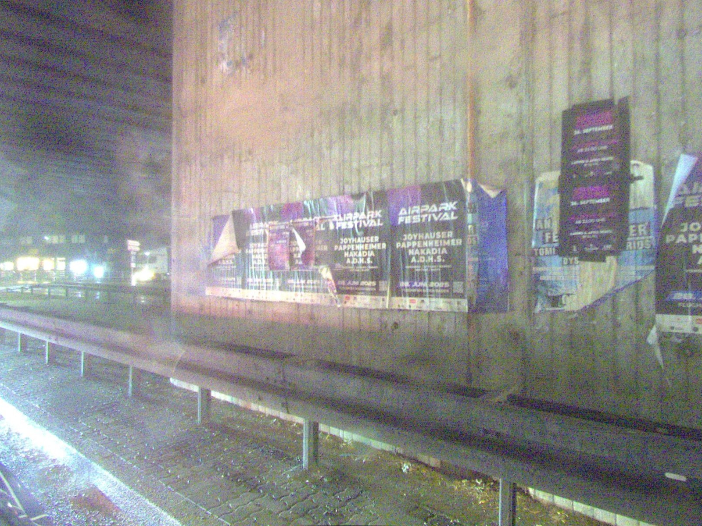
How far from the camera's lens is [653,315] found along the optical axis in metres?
2.12

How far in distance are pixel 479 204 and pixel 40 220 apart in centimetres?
7020

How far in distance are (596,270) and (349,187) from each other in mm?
1784

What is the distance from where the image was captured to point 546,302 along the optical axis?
2.45 metres

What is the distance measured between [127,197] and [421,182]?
2149 centimetres

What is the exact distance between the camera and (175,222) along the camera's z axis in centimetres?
500

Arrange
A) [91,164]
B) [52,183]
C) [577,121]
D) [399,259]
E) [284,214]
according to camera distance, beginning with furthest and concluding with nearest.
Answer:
[52,183] > [91,164] > [284,214] > [399,259] > [577,121]

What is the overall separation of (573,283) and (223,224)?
10.7 feet

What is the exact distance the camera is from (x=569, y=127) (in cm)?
240

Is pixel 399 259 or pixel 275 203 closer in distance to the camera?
pixel 399 259

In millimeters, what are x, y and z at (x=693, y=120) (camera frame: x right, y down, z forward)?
(1625, -658, 2077)

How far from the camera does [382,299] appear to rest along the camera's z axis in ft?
10.4

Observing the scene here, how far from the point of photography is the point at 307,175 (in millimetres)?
3685

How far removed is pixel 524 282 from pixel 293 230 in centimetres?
201

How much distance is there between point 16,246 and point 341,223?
2833 inches

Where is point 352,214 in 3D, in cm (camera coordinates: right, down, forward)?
(1, -36, 334)

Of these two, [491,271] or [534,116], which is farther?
[491,271]

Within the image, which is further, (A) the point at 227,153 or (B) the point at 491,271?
(A) the point at 227,153

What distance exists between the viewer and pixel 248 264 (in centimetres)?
419

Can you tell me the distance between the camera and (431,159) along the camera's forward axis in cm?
292

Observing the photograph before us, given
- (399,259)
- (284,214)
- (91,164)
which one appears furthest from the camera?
(91,164)

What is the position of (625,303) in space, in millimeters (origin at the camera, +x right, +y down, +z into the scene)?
(1395, 200, 2224)

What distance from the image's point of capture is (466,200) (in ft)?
9.11
